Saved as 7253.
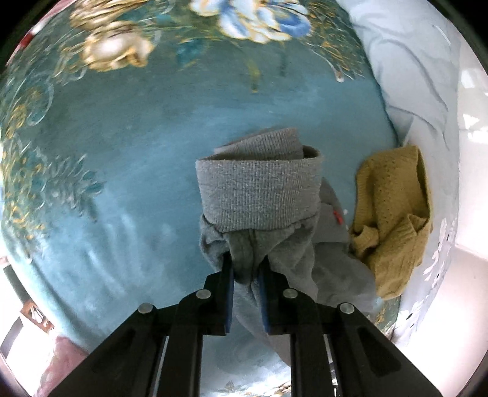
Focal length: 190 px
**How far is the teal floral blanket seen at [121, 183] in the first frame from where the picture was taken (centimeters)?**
13.5cm

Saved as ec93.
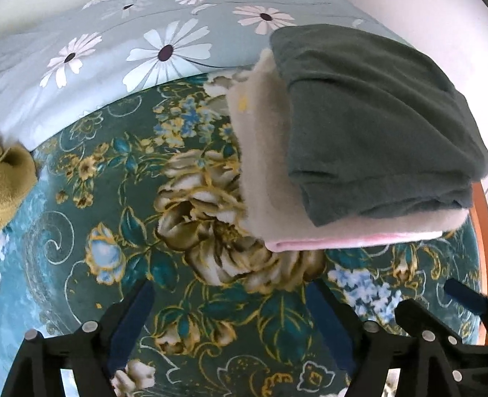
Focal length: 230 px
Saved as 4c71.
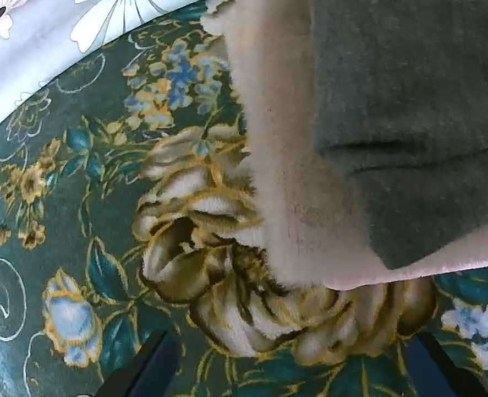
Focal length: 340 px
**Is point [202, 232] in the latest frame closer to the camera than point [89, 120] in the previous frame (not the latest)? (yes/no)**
yes

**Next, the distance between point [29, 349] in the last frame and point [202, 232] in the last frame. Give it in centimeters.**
21.4cm

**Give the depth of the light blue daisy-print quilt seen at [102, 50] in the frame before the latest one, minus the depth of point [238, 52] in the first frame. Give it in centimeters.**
16.4cm

